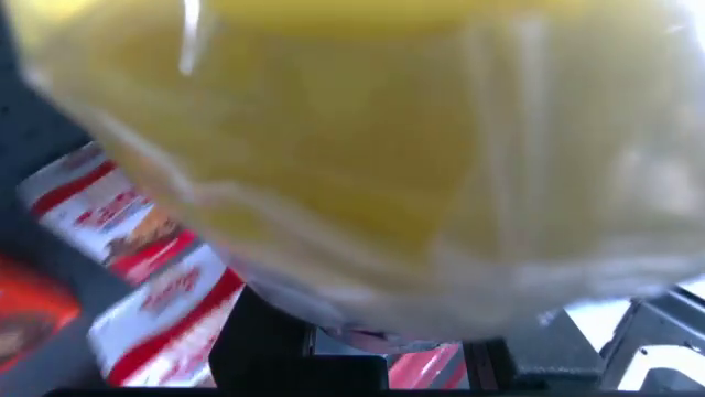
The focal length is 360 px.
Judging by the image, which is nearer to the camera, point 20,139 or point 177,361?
point 177,361

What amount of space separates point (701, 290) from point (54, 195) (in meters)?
0.709

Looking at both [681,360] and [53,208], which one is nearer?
[53,208]

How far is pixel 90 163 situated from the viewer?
300 mm

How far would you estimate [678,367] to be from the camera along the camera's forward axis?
41.3cm

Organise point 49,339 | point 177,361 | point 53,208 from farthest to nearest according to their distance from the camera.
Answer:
1. point 49,339
2. point 53,208
3. point 177,361

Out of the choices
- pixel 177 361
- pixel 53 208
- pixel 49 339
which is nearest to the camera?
pixel 177 361

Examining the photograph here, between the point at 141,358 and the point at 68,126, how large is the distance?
0.760 ft

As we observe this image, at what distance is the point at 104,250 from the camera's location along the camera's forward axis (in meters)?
0.334

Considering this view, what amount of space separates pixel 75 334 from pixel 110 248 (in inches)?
3.96

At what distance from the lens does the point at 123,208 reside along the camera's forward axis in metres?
0.324

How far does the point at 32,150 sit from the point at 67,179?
48 millimetres

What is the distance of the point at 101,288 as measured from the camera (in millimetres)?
377

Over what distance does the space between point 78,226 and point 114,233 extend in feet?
0.105

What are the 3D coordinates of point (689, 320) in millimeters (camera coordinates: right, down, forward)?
(421, 144, 442)

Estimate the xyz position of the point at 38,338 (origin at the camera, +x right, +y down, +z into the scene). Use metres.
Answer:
(-0.300, 0.128, 0.341)

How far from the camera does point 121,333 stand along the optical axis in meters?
0.201

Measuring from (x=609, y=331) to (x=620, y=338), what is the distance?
0.043ft

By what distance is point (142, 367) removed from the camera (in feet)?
0.636

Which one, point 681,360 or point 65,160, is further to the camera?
point 681,360

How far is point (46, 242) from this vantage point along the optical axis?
349 mm

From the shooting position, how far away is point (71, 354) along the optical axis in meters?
0.351

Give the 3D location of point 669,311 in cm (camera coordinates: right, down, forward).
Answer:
(40.9, 13.8, 45.5)
